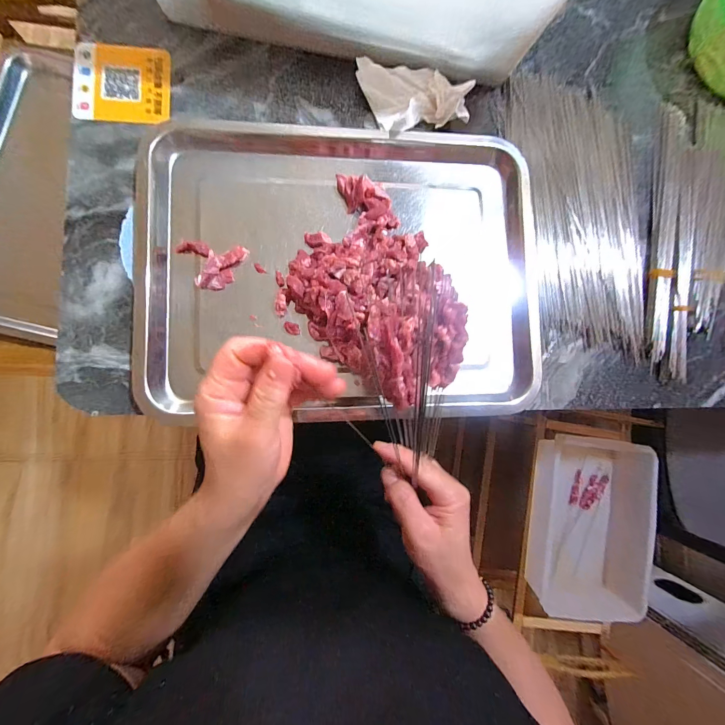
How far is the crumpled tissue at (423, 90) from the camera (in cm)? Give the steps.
Edge pixels: (356, 64), (475, 84)
Actual size ≈ 12.8 cm
Size in pixels = sqrt((475 - 356)^2 + (84 - 64)^2) = 121 px
Focal length ≈ 320 px
Depth = focal length * actual size / size in pixels = 320 * 12.8 / 121 = 33.9 cm
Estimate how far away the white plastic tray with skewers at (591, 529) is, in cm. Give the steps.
Edge pixels: (591, 438), (591, 623)
Actual size ≈ 38.3 cm
Size in pixels = 623 - 438 = 185 px
Depth = focal length * actual size / size in pixels = 320 * 38.3 / 185 = 66.2 cm
